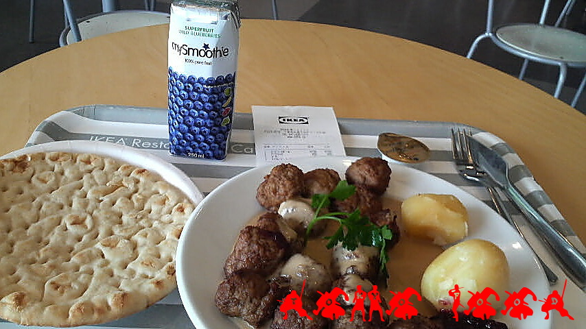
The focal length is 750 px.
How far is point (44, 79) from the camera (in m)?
0.626
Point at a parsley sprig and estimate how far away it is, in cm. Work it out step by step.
Location: (350, 225)
Edges: (314, 194), (388, 258)
Span in pixels = sqrt((388 - 314)^2 + (258 - 194)^2) = 98 px
True span: about 5.8 cm
Distance from the camera = focal length * true span / span in pixels = 750 * 5.8 / 98 = 44.4 cm
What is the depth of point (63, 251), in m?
0.454
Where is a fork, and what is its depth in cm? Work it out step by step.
Location: (487, 182)
Edges: (451, 129), (554, 282)
Span in pixels = sqrt((554 - 451)^2 + (282 - 129)^2) = 184 px
True span: about 14.2 cm
Distance from the camera = focal length * true span / span in pixels = 750 * 14.2 / 184 = 57.9 cm
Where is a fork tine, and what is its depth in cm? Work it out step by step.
Location: (467, 147)
Edges: (464, 129), (471, 164)
Span in pixels = sqrt((471 - 464)^2 + (164 - 129)^2) = 36 px
True span: about 2.8 cm
Distance from the camera = focal length * true span / span in pixels = 750 * 2.8 / 36 = 58.3 cm
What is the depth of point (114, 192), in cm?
50.5
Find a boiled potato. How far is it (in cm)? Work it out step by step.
Location: (466, 273)
Edges: (421, 286), (507, 262)
Span in pixels = sqrt((507 - 421)^2 + (286 - 262)^2) = 89 px
True span: about 5.1 cm
Distance from the camera = focal length * true span / span in pixels = 750 * 5.1 / 89 = 43.0 cm
